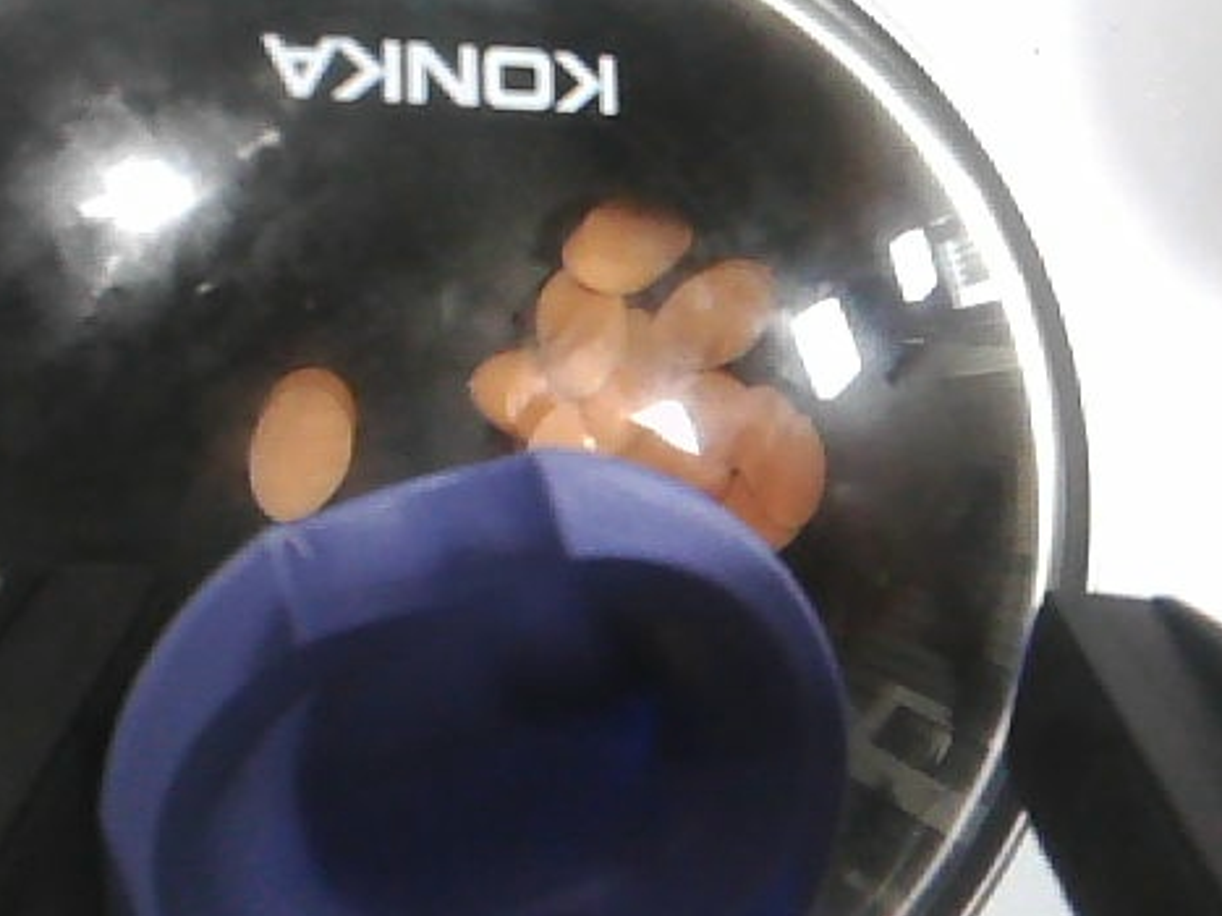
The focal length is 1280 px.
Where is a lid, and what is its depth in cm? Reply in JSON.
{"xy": [419, 200], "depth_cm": 22.8}
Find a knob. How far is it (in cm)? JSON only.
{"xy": [482, 752], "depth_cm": 9.5}
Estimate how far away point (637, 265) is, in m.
0.229
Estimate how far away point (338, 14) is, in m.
0.185
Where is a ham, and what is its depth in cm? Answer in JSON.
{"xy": [652, 362], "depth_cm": 23.3}
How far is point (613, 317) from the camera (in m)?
0.232
